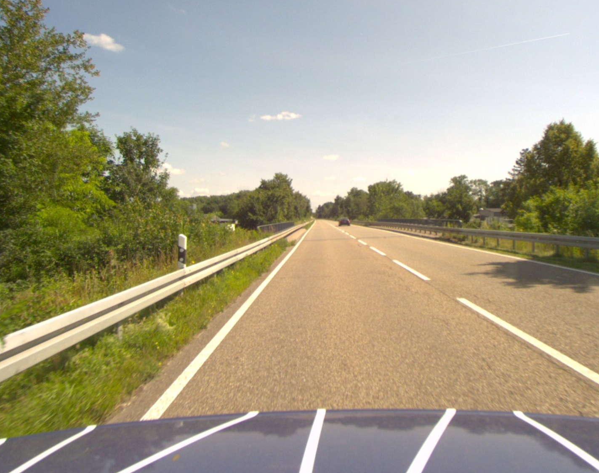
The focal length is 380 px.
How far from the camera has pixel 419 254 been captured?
51.7 ft

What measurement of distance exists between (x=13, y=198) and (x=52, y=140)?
1845mm

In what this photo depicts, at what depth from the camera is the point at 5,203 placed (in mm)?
10566

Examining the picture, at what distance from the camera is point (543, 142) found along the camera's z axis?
31.1 m

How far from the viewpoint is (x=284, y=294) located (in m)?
8.45

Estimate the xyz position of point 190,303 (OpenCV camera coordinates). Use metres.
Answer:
(-1.82, 1.13, 6.70)

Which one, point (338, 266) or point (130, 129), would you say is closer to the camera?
point (338, 266)

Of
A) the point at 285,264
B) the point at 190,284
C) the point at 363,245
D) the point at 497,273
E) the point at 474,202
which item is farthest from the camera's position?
the point at 474,202

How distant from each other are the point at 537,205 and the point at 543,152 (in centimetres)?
722

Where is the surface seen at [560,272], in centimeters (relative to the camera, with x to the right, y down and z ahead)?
(703, 96, 989)

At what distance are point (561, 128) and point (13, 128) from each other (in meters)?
34.7

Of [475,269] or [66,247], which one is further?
[66,247]

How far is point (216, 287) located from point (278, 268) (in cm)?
473

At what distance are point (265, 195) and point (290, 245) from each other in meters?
38.8

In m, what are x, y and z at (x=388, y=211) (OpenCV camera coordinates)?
(15.49, -4.34, 64.30)

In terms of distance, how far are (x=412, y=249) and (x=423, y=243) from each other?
411 cm

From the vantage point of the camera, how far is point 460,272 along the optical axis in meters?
10.6

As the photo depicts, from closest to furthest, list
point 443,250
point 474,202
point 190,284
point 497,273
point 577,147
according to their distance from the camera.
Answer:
point 190,284 < point 497,273 < point 443,250 < point 577,147 < point 474,202

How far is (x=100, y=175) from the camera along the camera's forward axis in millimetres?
21049

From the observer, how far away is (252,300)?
802 cm

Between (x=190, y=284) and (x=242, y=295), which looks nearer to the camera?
(x=190, y=284)

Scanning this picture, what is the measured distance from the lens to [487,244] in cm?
1659

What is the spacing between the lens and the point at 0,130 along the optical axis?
26.0 feet
